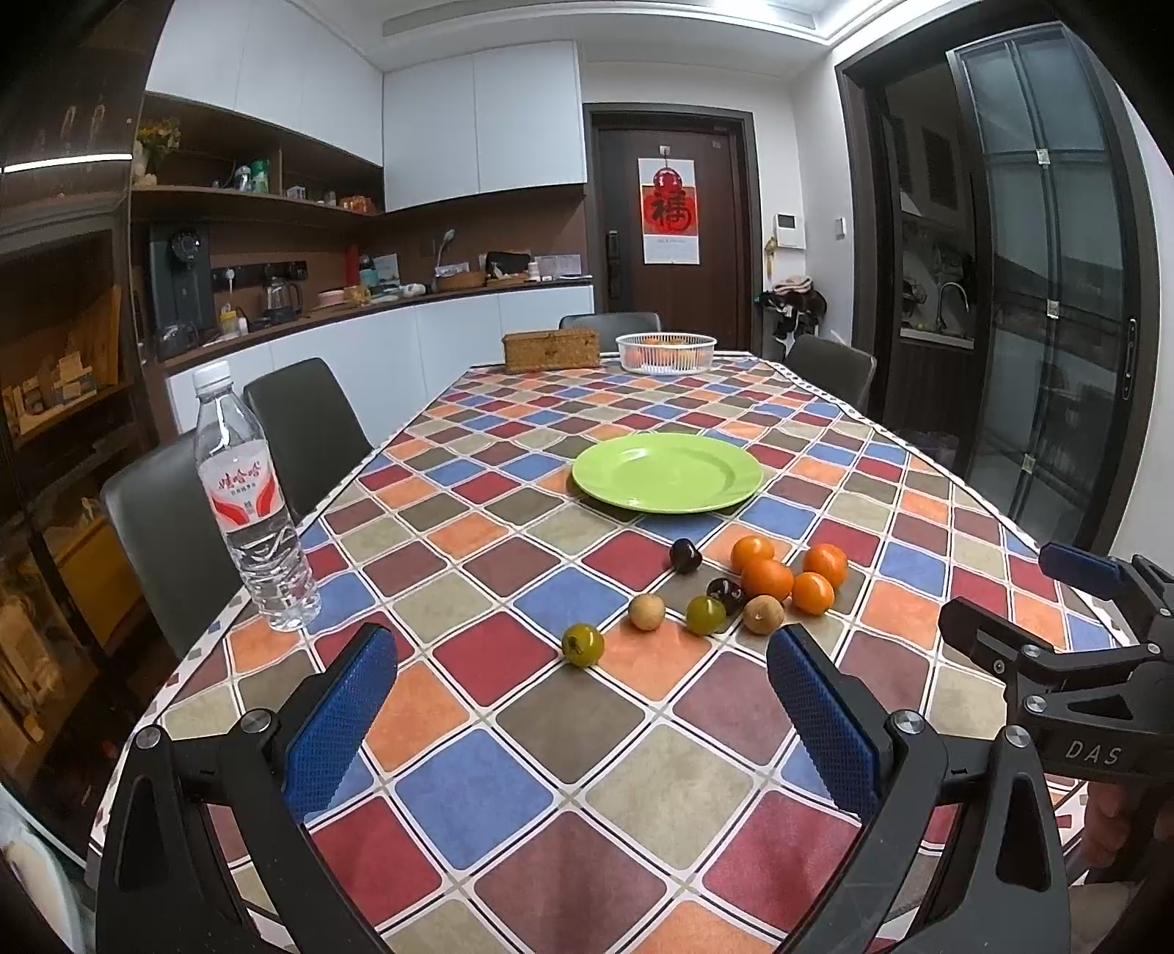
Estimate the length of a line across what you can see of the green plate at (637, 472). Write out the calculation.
Physical span: about 21.8 cm
Edge pixels: (572, 473), (761, 473)
Span in the image = 761 - 572 = 189 px
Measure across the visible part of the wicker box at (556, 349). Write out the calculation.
Physical span: about 24.7 cm
Edge pixels: (505, 353), (598, 346)
Span in the image = sqrt((598 - 505)^2 + (353 - 346)^2) = 93 px
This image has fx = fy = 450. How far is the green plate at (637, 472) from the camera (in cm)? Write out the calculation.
Distance = focal length * physical span / span in the image = 450 * 21.8 / 189 = 51.9 cm
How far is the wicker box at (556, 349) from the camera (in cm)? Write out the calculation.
Distance = focal length * physical span / span in the image = 450 * 24.7 / 93 = 119.5 cm
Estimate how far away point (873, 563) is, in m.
0.353
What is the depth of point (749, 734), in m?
0.223
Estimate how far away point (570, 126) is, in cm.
161.9
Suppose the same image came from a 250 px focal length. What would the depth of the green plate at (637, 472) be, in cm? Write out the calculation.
Distance = focal length * physical span / span in the image = 250 * 21.8 / 189 = 28.8 cm
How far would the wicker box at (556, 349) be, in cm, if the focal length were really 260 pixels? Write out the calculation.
Distance = focal length * physical span / span in the image = 260 * 24.7 / 93 = 69.1 cm
